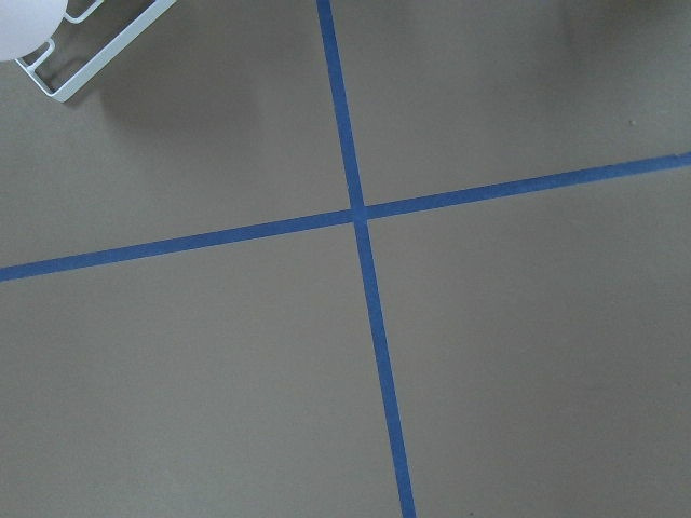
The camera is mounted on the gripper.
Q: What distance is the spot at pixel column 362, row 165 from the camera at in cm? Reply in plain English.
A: Around 36.4cm.
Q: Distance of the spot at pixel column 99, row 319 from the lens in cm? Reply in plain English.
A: That's 36.9cm.
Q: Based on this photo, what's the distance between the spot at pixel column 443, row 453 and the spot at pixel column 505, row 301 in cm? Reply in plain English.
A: 11.9cm
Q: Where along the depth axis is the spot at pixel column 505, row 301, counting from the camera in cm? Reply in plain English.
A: The spot at pixel column 505, row 301 sits about 36.1cm away.
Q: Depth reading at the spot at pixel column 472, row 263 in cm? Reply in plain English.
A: Looks like 36.2cm.
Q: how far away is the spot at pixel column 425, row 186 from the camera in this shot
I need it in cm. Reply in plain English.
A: The spot at pixel column 425, row 186 sits about 36.3cm away.
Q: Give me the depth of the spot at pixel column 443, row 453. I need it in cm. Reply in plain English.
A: Depth: 36.2cm.
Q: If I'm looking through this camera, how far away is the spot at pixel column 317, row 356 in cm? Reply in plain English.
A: The depth is 36.5cm.
